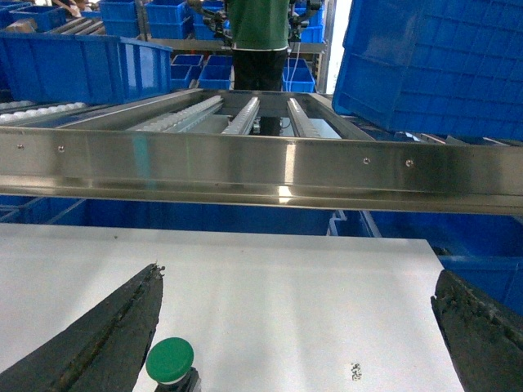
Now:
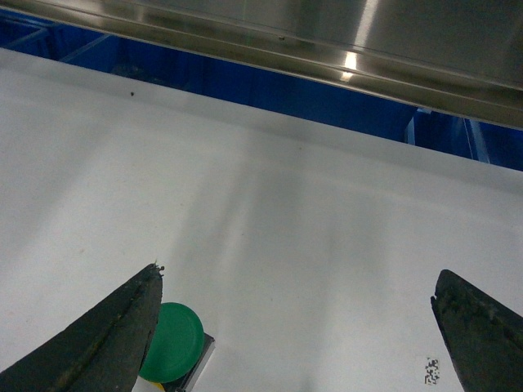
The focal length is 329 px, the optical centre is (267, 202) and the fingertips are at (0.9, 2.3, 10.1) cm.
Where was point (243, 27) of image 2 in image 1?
[188, 182]
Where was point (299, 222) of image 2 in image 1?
[248, 296]
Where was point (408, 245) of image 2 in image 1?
[326, 296]
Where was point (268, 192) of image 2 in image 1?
[223, 282]
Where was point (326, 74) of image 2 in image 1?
[257, 200]
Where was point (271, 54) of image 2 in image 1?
[212, 194]
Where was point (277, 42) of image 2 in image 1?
[214, 187]
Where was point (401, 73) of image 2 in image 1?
[315, 193]
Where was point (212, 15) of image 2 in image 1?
[164, 178]
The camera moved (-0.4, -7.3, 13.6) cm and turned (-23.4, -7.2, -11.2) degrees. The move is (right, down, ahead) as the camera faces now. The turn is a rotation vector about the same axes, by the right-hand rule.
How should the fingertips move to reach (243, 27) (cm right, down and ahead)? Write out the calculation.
In image 1: (188, 182)
Lens distortion: small
Without the rotation = (188, 182) rotated by (23.4, 7.2, 11.2) degrees = (244, 25)
Parallax in y = 25 − 27 = -2 px, too small to triangulate
Estimated depth ≈ 27.6 cm
Right of the camera = (x − centre x) × depth ÷ focal length = (243 − 267) × 27.6 ÷ 329 = -2.0 cm
Down from the camera = (y − centre y) × depth ÷ focal length = (27 − 202) × 27.6 ÷ 329 = -14.7 cm
From the fingertips = (right, down, depth) − fingertips = (-2.0, -14.7, 27.6) − (0.9, 2.3, 10.1) = (-2.9, -17.0, 17.5) cm
Would the fingertips close on that exact spot? no
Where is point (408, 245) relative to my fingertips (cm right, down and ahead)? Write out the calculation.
In image 1: (326, 296)
Lens distortion: small
Without the rotation = (326, 296) rotated by (23.4, 7.2, 11.2) degrees = (361, 174)
Parallax in y = 174 − 245 = -71 px
Pixels from centre = 174 − 202 = -28 px
Depth = (focal length × move down − pixels from centre × move ahead) ÷ parallax = (329 × (-7.3) − (-28) × 13.6) ÷ (-71) = (-2401.7 − (-380.8)) ÷ (-71) = -2020.9 ÷ (-71) = 28.5 cm
Right of the camera = (x − centre x) × depth ÷ focal length = (408 − 267) × 28.5 ÷ 329 = 12.2 cm
Down from the camera = (y − centre y) × depth ÷ focal length = (245 − 202) × 28.5 ÷ 329 = 3.7 cm
From the fingertips = (right, down, depth) − fingertips = (12.2, 3.7, 28.5) − (0.9, 2.3, 10.1) = (11.3, 1.4, 18.4) cm
Would the fingertips close on that exact spot? no
